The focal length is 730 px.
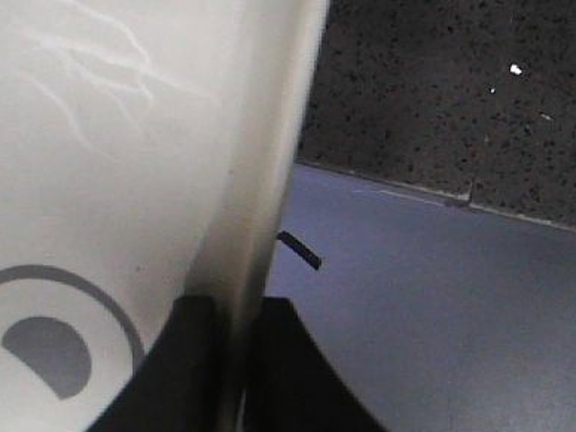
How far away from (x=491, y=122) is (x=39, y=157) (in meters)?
0.20

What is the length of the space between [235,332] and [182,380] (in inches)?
0.77

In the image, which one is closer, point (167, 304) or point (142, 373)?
point (142, 373)

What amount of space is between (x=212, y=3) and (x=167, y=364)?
5.5cm

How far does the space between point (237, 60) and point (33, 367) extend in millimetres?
67

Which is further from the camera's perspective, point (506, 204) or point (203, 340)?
point (506, 204)

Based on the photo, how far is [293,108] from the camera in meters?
0.11

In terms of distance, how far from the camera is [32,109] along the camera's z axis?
12.1 cm

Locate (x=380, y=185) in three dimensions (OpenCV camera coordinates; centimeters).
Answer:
(3.5, -1.2, 28.9)

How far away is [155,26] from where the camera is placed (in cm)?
11.4

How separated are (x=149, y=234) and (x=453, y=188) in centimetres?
18.1

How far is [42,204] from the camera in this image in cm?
12.5

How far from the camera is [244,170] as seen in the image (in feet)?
0.39

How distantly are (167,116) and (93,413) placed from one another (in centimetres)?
5.7

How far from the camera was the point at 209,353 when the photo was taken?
0.320ft

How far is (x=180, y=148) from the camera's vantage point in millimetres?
120

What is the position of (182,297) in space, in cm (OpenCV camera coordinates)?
(-1.7, 1.3, 11.5)

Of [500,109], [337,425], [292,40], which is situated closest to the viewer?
[337,425]

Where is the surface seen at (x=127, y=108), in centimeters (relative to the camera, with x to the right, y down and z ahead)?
(-2.6, -1.8, 11.9)

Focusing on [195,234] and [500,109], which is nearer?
[195,234]

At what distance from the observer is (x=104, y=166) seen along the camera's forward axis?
123mm

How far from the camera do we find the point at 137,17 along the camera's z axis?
0.11 metres

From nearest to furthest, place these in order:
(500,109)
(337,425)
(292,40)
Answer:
(337,425), (292,40), (500,109)
